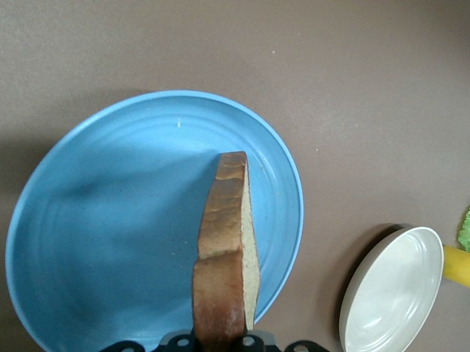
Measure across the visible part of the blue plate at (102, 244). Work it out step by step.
Physical size ≈ 19.7 cm
Edges: (4, 260), (300, 182)
Size in pixels = √((300 − 4)² + (260 − 182)²) = 306 px
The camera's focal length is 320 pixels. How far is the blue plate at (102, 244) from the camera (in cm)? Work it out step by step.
Depth = focal length × physical size / size in pixels = 320 × 19.7 / 306 = 20.6 cm
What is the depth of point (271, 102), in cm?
25.0
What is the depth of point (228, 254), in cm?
12.0
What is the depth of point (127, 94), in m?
0.192
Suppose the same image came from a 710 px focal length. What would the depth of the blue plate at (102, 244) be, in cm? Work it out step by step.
Depth = focal length × physical size / size in pixels = 710 × 19.7 / 306 = 45.7 cm
